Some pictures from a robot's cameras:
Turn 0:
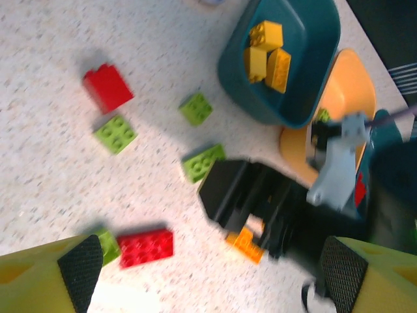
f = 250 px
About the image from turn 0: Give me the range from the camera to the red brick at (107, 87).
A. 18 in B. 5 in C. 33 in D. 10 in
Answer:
D.
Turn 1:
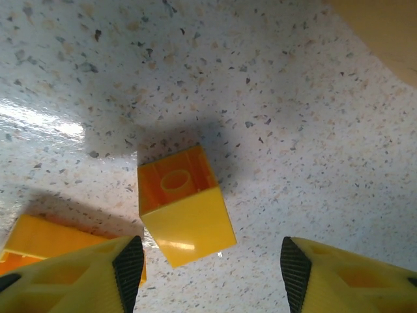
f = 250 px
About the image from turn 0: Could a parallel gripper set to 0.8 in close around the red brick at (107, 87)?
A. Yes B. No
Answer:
B.
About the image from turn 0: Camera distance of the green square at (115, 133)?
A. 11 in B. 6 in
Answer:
A.
